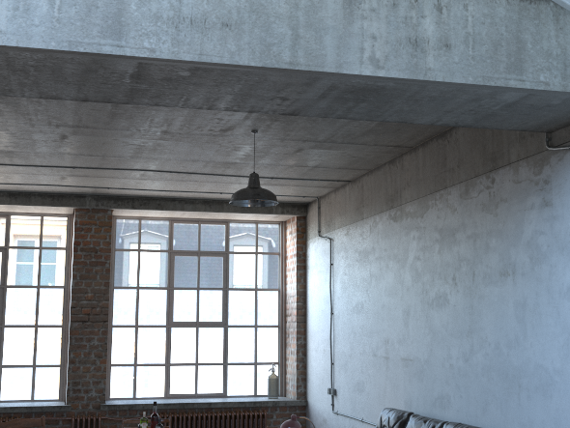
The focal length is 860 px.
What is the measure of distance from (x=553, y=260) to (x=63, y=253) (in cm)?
883

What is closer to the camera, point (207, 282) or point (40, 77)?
point (40, 77)

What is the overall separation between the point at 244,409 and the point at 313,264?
243cm

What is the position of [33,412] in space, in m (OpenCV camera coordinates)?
(-3.57, 2.80, 12.34)

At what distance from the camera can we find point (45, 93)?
5723mm

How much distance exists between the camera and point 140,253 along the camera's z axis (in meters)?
13.9

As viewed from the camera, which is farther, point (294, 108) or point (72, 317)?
point (72, 317)

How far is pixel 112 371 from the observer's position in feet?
44.4

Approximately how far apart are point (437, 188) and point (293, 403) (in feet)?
18.3

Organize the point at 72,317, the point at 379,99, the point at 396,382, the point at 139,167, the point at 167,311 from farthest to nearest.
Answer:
the point at 167,311 > the point at 72,317 > the point at 139,167 > the point at 396,382 > the point at 379,99

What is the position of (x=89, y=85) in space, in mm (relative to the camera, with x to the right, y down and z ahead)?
(-1265, -832, 5539)

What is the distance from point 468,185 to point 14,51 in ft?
15.6

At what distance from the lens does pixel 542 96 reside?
5.75m

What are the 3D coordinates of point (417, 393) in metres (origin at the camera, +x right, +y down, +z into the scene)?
(1.43, 1.92, 9.25)

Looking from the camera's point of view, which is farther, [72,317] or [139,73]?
[72,317]

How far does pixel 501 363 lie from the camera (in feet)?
24.6

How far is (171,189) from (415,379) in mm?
4875

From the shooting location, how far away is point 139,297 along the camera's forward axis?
13.8m

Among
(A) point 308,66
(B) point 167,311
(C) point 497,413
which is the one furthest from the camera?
(B) point 167,311

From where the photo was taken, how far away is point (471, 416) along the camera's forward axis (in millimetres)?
8022

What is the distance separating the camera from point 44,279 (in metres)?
13.5

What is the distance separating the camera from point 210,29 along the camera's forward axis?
16.7ft

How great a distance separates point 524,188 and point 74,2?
409cm
